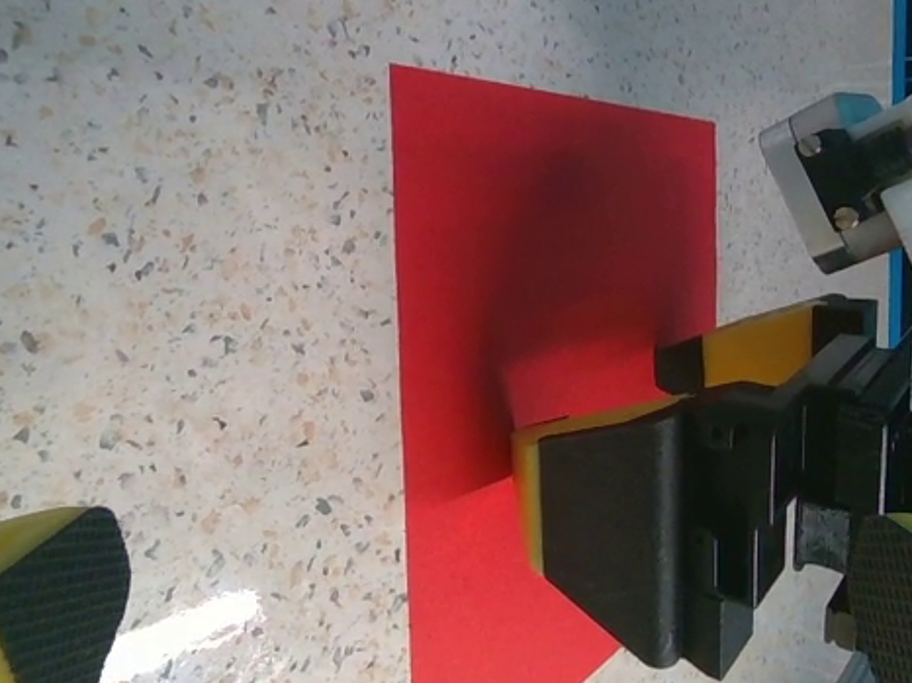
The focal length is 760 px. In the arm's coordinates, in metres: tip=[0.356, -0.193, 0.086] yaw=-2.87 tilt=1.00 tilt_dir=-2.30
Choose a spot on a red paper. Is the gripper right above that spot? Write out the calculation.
Red paper: at (556, 216)
Going straight down, the gripper lands at: (164, 454)
Offset right in the image ≈ 0.129 m
Offset up in the image ≈ 0.051 m
Image right, in the arm's axes = (cos(yaw), sin(yaw)) = (cos(-2.87), sin(-2.87)) = (-0.963, -0.268)
Image up, in the arm's axes = (-sin(yaw), cos(yaw)) = (0.268, -0.963)
Move = offset right × image right + offset up × image up = 0.129 × (-0.963, -0.268) + 0.051 × (0.268, -0.963) = (-0.111, -0.084) m
New position = tip + move = (0.356, -0.193) + (-0.111, -0.084) = (0.245, -0.277) m
Length of the move = √((-0.111)² + (-0.084)²) = 0.139 m
Lined up (within 0.02 m)? 0.139 ≥ 0.02, so no
